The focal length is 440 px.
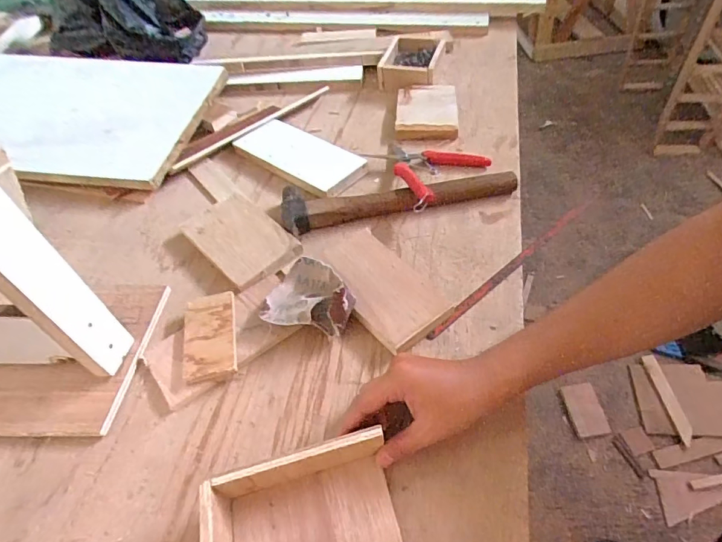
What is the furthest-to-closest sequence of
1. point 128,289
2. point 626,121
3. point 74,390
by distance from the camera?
point 626,121
point 128,289
point 74,390

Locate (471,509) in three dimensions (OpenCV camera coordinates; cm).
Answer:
(9.1, 19.5, 34.2)

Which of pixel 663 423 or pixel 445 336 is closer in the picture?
pixel 445 336

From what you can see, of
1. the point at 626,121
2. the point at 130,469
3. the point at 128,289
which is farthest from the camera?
the point at 626,121

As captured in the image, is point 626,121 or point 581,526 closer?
point 581,526

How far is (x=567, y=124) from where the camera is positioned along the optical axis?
6.590 feet

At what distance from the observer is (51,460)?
0.419 metres

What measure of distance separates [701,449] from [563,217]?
90.2cm

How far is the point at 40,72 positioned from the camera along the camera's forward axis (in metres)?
0.834

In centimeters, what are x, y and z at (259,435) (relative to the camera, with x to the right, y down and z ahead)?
(-9.0, 15.2, 41.0)

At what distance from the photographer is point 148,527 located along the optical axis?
37.0 centimetres

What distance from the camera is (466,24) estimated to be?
3.101 ft

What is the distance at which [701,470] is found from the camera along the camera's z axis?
950mm

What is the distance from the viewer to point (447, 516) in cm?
34.0

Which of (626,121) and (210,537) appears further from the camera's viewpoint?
(626,121)

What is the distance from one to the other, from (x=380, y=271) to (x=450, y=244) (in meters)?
0.099

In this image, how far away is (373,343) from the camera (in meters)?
0.455

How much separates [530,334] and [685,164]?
1.829 meters

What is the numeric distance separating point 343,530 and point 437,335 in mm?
202

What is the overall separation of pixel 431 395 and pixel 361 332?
0.134m

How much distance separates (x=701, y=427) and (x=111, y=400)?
4.163 ft

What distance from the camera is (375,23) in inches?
38.60

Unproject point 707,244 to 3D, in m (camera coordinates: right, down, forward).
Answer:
(0.274, -0.021, 0.323)
